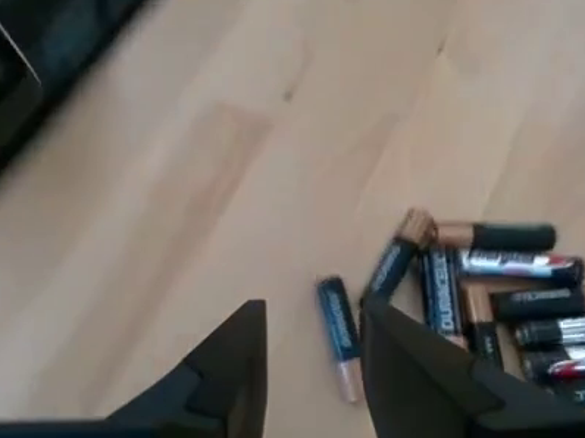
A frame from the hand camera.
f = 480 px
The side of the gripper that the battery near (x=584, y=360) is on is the right.
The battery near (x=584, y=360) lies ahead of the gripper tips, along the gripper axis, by 4.0 cm.
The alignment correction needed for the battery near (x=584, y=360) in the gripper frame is 9.7 cm right and 3.7 cm down.
